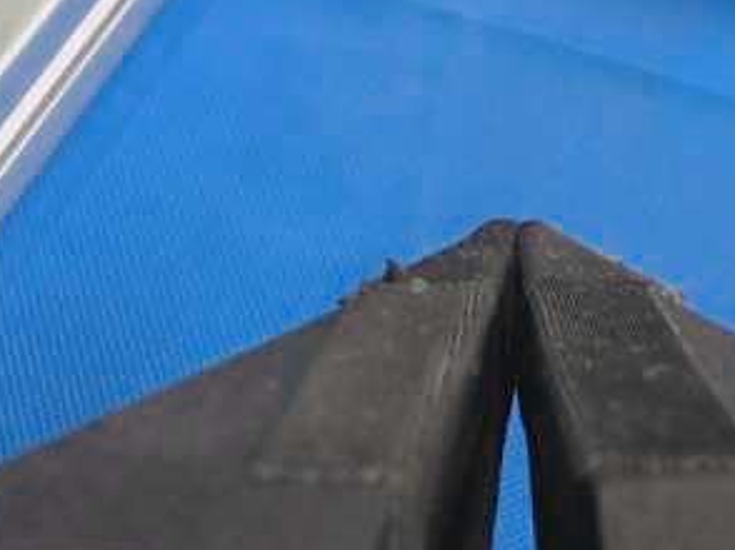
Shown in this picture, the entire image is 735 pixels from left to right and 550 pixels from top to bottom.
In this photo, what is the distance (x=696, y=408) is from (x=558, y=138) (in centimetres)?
18.2

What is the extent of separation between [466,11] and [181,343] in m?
0.084

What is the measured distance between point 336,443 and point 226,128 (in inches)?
7.42

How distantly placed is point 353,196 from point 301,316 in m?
0.025

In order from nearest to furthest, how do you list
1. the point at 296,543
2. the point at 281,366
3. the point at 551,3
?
the point at 296,543 < the point at 281,366 < the point at 551,3

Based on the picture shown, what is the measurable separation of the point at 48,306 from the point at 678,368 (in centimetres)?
16.6

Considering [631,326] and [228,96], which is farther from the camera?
[228,96]

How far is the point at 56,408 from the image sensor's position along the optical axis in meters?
0.239

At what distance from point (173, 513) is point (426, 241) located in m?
0.182

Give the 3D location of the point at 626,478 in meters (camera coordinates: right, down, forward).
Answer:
(0.013, 0.010, 0.077)

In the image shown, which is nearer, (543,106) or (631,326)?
(631,326)

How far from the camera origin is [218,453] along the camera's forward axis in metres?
0.085

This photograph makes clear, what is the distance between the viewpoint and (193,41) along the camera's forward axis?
0.282 meters

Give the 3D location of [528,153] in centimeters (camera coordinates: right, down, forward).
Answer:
(2.7, -2.0, 26.6)

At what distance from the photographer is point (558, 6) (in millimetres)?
286

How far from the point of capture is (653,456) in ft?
0.266

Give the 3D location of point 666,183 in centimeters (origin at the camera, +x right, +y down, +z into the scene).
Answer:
(5.0, -1.5, 26.2)

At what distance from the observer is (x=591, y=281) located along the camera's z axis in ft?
0.413

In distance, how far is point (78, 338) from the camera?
24.6 cm

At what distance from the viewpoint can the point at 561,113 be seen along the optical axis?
0.271 meters

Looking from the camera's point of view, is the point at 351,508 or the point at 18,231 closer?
the point at 351,508

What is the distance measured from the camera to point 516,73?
276 millimetres

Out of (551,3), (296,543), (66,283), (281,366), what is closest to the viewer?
(296,543)
